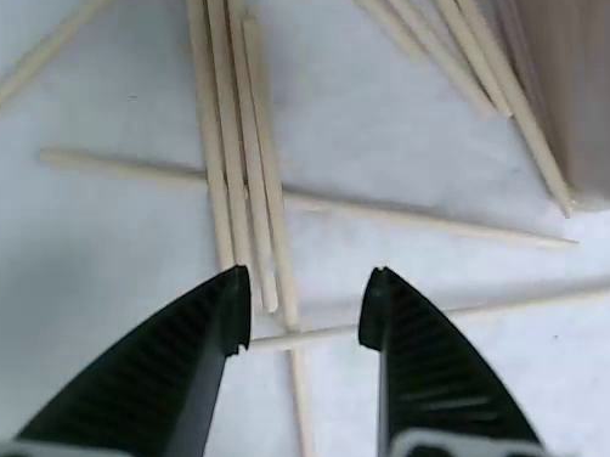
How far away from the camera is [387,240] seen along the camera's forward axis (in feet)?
0.665

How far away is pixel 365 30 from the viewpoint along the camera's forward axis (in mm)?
190

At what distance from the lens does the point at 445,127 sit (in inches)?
7.72

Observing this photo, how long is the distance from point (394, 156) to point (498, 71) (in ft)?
0.149

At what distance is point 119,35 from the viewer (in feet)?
0.620

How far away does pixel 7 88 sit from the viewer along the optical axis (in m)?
0.191

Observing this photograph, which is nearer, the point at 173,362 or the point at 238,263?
the point at 173,362

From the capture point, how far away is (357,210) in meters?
0.201

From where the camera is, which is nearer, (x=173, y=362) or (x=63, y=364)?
(x=173, y=362)

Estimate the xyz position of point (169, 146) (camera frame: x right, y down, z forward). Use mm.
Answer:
(-49, -30, 196)

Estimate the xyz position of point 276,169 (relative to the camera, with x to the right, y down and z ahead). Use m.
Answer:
(-0.010, -0.021, 0.197)

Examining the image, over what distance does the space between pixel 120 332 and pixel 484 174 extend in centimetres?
14.7

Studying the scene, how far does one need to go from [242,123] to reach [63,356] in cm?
11.2

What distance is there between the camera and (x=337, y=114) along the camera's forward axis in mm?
195

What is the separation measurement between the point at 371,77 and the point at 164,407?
0.458 ft

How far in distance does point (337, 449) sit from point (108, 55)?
0.170m

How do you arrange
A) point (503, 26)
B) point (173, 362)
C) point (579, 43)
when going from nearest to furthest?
1. point (173, 362)
2. point (579, 43)
3. point (503, 26)

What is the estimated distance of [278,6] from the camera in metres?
0.189

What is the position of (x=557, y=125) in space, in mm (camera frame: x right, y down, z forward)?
(82, -34, 182)

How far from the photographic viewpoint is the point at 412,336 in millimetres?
108

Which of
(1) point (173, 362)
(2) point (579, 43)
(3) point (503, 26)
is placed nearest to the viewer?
(1) point (173, 362)

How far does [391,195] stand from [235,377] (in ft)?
0.300
